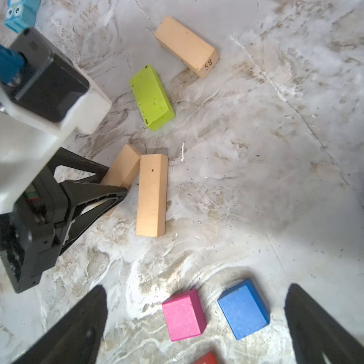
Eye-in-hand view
Prompt: how far till the fingertips are even with the magenta cube at (184, 314)
In mm, please. Answer in JSON.
Response: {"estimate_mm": 47}

Prompt: How far should you strafe to line up with the magenta cube at (184, 314), in mm? Answer in JSON. Use signs: + is right.
Response: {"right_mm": -9}

Prompt: Does the robot need to move its hand up or down, as its camera sees things, to point at the magenta cube at (184, 314)? Answer in JSON.
Response: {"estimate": "down"}

